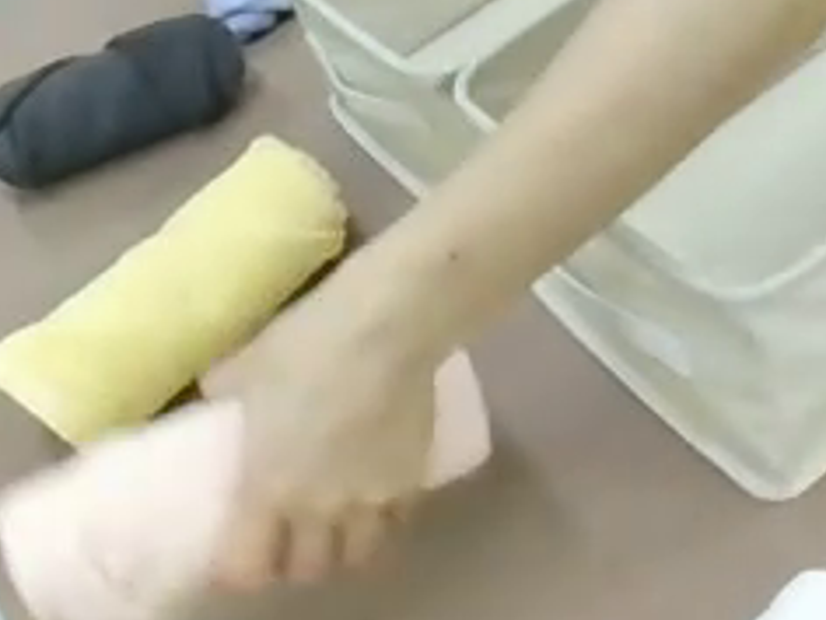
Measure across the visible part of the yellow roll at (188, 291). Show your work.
Physical size: about 21.5 cm
Opposite edges: (35, 411), (330, 180)
Apparent size = sqrt((330 - 35)^2 + (411 - 180)^2) = 375 px
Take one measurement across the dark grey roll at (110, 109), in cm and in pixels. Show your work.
Physical size: about 7.3 cm
Opposite edges: (90, 57), (127, 152)
Apparent size = sqrt((127 - 90)^2 + (152 - 57)^2) = 102 px
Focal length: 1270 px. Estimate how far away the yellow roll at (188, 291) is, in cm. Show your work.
Distance from the camera = focal length * physical size / apparent size = 1270 * 21.5 / 375 = 72.8 cm
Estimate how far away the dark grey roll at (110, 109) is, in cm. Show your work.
Distance from the camera = focal length * physical size / apparent size = 1270 * 7.3 / 102 = 90.9 cm
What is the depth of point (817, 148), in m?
0.681
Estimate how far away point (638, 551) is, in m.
0.583
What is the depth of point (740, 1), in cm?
45.0
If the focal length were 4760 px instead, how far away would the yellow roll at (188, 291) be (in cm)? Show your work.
Distance from the camera = focal length * physical size / apparent size = 4760 * 21.5 / 375 = 272.9 cm
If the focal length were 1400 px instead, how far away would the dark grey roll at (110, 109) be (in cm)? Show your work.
Distance from the camera = focal length * physical size / apparent size = 1400 * 7.3 / 102 = 100.2 cm
